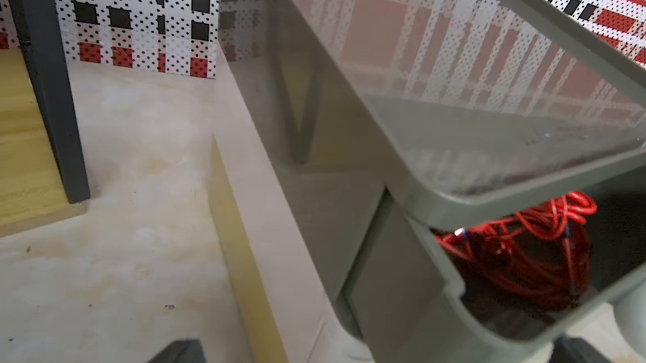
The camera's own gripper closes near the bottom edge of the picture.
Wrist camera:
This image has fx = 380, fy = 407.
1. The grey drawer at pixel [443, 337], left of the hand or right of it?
right
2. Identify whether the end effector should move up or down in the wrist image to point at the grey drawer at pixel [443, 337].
up
